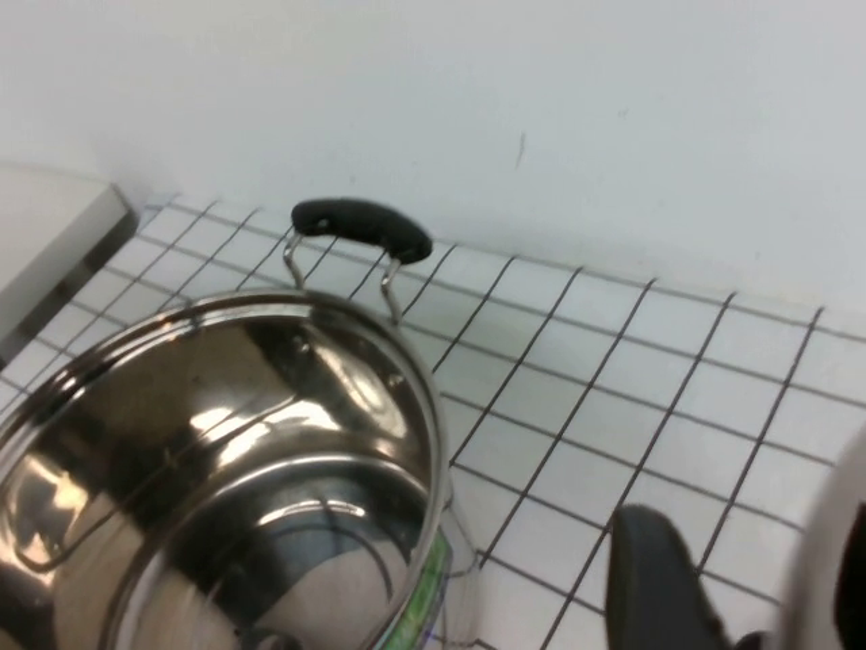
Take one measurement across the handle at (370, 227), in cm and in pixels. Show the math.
Physical span ≈ 6.7 cm
Edges: (296, 207), (432, 245)
Span in the image = sqrt((432 - 296)^2 + (245 - 207)^2) = 141 px
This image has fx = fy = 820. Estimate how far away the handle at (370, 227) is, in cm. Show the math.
Distance = focal length * physical span / span in the image = 820 * 6.7 / 141 = 39.0 cm
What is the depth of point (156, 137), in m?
0.646
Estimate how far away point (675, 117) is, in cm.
40.1
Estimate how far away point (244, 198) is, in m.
0.660
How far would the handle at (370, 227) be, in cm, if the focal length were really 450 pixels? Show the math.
Distance = focal length * physical span / span in the image = 450 * 6.7 / 141 = 21.4 cm
